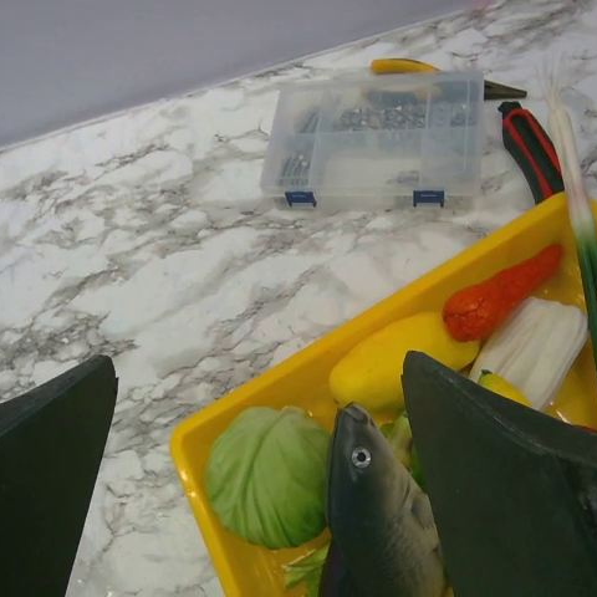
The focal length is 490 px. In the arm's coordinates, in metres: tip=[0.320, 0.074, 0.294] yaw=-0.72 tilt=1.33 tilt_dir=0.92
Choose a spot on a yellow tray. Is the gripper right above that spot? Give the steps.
Yellow tray: pixel (246, 569)
Spot straight below the gripper: (336, 439)
Offset right in the picture: about -0.089 m
Offset up in the picture: about -0.068 m
Picture right, in the arm's axes = (cos(yaw), sin(yaw)) = (cos(-0.72), sin(-0.72)) = (0.752, -0.659)
Picture up, in the arm's axes = (-sin(yaw), cos(yaw)) = (0.659, 0.752)
Move = offset right * picture right + offset up * picture up = -0.089 * (0.752, -0.659) + (-0.068) * (0.659, 0.752) = (-0.112, 0.008) m
Target = tip + move = (0.320, 0.074) + (-0.112, 0.008) = (0.208, 0.082) m
Distance to move = sqrt((-0.112)^2 + 0.008^2) = 0.112 m
Lined up (within 0.02 m)? 0.112 >= 0.02, so no
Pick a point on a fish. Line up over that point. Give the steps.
Fish: pixel (379, 516)
Spot straight below the gripper: (336, 439)
Offset right in the picture: about 0.018 m
Offset up in the picture: about -0.039 m
Picture right, in the arm's axes = (cos(yaw), sin(yaw)) = (cos(-0.72), sin(-0.72)) = (0.752, -0.659)
Picture up, in the arm's axes = (-sin(yaw), cos(yaw)) = (0.659, 0.752)
Move = offset right * picture right + offset up * picture up = 0.018 * (0.752, -0.659) + (-0.039) * (0.659, 0.752) = (-0.012, -0.041) m
Target = tip + move = (0.320, 0.074) + (-0.012, -0.041) = (0.308, 0.033) m
Distance to move = sqrt((-0.012)^2 + (-0.041)^2) = 0.043 m
Lined up already (within 0.02 m)? 0.043 >= 0.02, so no
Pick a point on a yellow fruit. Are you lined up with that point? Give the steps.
Yellow fruit: pixel (366, 378)
Spot straight below the gripper: (336, 439)
Offset right in the picture: about 0.010 m
Offset up in the picture: about 0.057 m
Picture right, in the arm's axes = (cos(yaw), sin(yaw)) = (cos(-0.72), sin(-0.72)) = (0.752, -0.659)
Picture up, in the arm's axes = (-sin(yaw), cos(yaw)) = (0.659, 0.752)
Move = offset right * picture right + offset up * picture up = 0.010 * (0.752, -0.659) + 0.057 * (0.659, 0.752) = (0.045, 0.036) m
Target = tip + move = (0.320, 0.074) + (0.045, 0.036) = (0.365, 0.110) m
Distance to move = sqrt(0.045^2 + 0.036^2) = 0.058 m
Lined up (within 0.02 m)? 0.058 >= 0.02, so no
